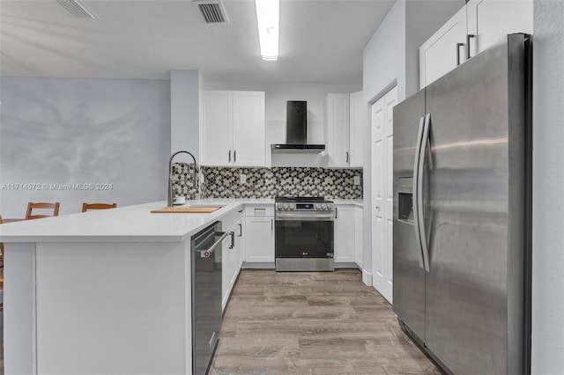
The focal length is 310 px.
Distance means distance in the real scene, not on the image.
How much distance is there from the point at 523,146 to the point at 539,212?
0.86 ft

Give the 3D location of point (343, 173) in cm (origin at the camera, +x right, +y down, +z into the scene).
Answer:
(94, -21, 477)

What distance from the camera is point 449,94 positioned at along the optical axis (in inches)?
61.3

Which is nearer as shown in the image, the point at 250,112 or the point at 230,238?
the point at 230,238

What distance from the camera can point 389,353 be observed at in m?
2.02

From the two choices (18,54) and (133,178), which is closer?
(18,54)

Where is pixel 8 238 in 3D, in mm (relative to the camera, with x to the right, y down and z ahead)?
(-1052, 198, 1194)

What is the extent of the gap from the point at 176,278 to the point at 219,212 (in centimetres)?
95

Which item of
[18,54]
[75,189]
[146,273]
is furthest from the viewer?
[75,189]

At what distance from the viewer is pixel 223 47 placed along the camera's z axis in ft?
11.5

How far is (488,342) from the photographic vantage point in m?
1.27

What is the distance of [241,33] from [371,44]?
1348 millimetres

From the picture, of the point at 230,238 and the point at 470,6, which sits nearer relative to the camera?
the point at 470,6

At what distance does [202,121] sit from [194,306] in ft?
10.7

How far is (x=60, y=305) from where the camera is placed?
1231 mm

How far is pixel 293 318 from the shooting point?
8.43ft

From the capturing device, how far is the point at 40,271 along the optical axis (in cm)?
123

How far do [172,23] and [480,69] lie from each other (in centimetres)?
274

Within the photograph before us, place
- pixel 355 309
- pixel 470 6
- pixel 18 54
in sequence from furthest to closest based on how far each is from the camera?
pixel 18 54 → pixel 355 309 → pixel 470 6

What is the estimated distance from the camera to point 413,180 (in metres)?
1.73

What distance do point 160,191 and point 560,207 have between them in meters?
4.56

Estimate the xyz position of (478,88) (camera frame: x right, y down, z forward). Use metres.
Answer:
(0.85, -0.43, 1.34)

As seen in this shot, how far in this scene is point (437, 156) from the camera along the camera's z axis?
1.64 m
